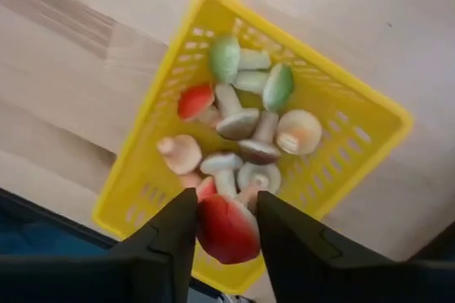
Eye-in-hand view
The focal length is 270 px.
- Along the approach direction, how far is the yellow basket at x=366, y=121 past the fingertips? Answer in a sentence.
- The yellow basket is 0.040 meters ahead.
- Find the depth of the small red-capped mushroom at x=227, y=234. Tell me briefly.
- About 0.087 meters.
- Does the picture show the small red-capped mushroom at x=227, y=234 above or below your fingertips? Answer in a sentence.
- In the picture, the small red-capped mushroom at x=227, y=234 is below the fingertips.
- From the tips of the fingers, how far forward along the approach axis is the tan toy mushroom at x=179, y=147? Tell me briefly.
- Close to 0.074 meters.
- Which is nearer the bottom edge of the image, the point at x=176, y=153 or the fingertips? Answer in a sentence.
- The fingertips are nearer the bottom of the image than the point at x=176, y=153.
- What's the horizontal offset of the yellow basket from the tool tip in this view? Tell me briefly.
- From here, 0.072 meters right.
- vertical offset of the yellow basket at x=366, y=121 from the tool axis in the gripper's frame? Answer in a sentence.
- Shift 0.022 meters up.
